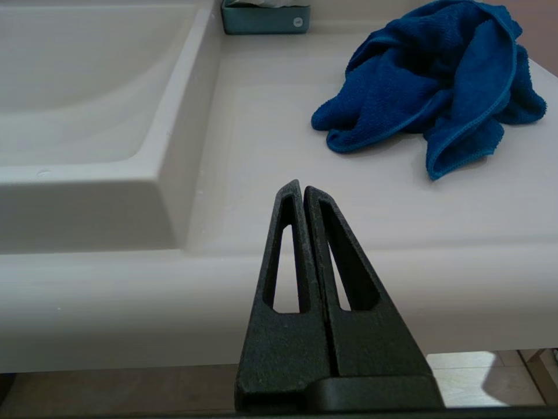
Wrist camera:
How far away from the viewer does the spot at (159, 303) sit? 203 mm
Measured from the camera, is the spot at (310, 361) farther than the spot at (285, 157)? No
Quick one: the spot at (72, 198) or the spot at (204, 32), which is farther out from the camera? The spot at (204, 32)
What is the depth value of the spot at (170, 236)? 217 mm
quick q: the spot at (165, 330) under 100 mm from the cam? No
